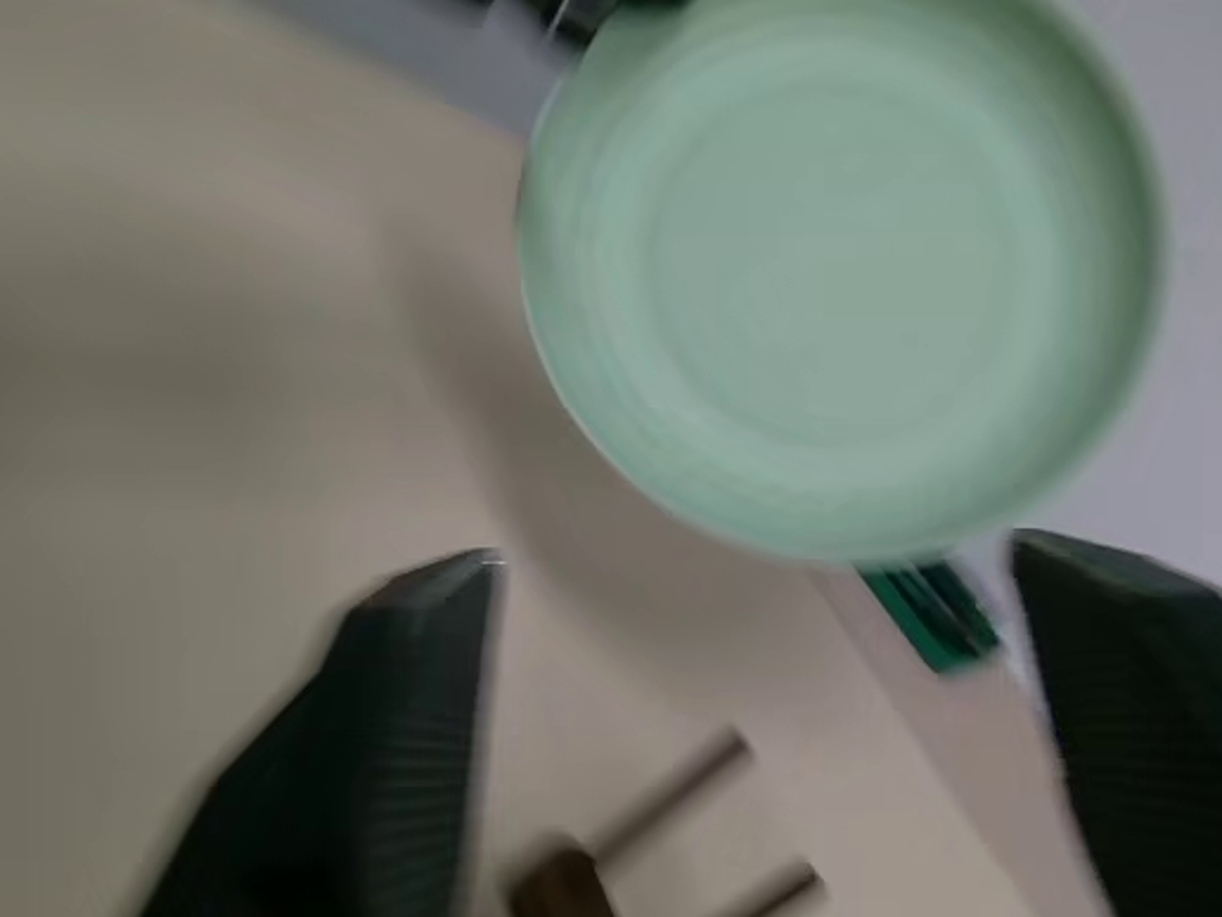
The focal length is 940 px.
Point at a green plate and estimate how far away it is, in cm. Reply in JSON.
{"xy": [844, 219], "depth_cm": 32.1}
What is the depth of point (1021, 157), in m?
0.308
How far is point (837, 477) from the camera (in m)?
0.325
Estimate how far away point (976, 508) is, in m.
0.308
